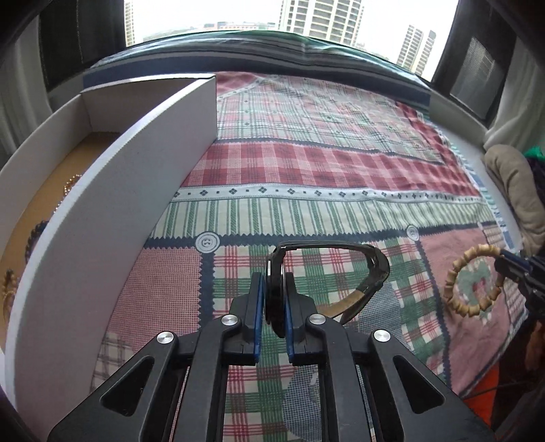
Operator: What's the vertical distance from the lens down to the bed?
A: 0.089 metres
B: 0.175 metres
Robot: B
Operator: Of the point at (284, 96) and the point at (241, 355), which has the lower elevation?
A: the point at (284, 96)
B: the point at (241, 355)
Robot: A
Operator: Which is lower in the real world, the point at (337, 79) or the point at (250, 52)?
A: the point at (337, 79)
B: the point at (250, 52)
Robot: A
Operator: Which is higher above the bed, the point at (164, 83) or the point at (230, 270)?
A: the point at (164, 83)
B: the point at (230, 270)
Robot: A
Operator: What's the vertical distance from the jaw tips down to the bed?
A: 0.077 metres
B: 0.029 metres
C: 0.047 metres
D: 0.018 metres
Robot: C
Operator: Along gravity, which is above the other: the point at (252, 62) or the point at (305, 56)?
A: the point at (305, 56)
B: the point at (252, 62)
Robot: A
